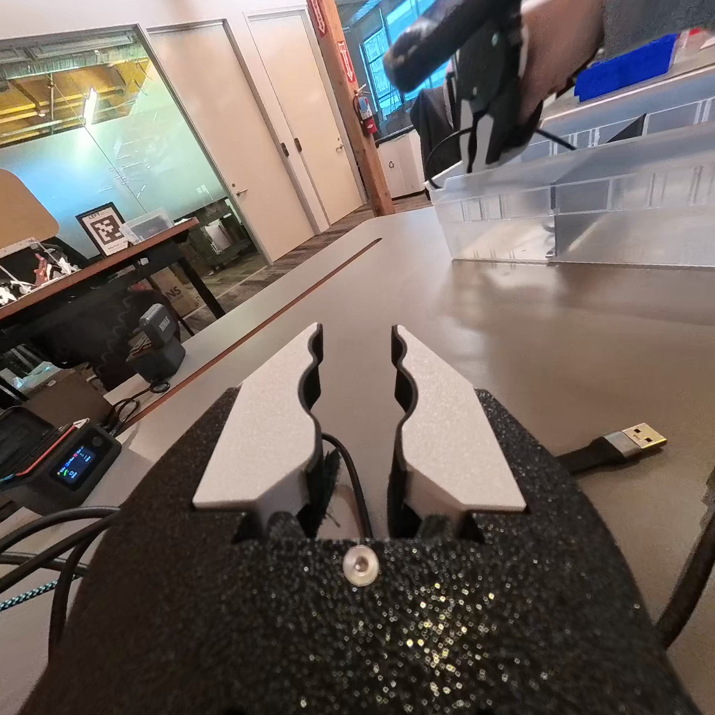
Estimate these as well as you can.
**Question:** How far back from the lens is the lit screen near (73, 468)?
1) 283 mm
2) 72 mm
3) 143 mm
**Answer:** 1

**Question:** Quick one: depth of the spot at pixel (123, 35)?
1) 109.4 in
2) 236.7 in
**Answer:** 1

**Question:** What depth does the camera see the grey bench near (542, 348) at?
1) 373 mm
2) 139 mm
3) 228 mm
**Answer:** 3

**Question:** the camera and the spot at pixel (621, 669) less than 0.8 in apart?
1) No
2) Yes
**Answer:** 1

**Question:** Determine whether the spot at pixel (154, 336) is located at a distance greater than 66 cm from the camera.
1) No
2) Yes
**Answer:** 1

